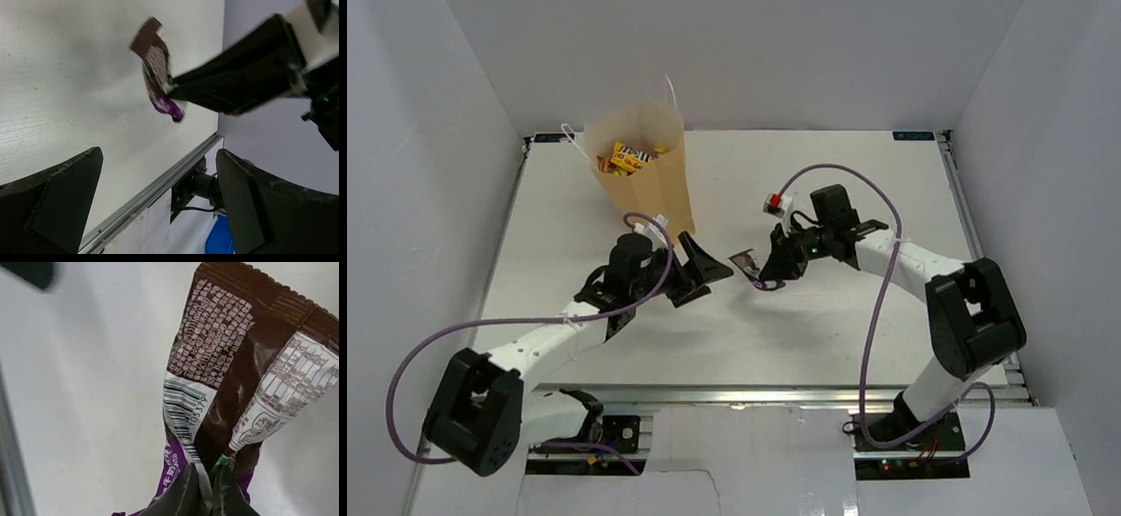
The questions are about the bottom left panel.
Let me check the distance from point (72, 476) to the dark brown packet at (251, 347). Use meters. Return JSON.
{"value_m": 0.216}
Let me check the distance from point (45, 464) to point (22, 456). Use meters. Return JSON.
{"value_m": 0.028}
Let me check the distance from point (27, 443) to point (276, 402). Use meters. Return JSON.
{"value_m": 0.259}
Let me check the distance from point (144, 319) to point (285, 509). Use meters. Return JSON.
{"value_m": 0.158}
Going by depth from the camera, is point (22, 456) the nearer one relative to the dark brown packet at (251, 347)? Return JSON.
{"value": false}
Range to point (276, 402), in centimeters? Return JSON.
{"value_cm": 12.6}
